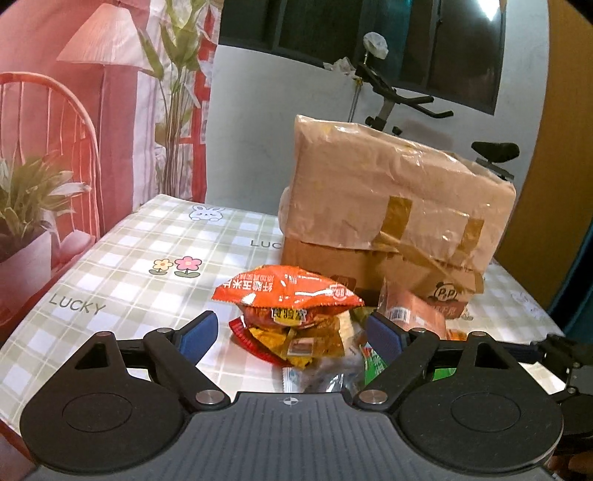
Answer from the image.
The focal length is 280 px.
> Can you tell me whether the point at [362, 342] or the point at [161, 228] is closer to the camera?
The point at [362, 342].
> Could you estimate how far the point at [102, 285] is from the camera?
Approximately 31.7 cm.
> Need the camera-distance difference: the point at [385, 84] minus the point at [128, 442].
Approximately 120.4 cm.
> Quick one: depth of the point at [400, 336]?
Approximately 10.1 cm.
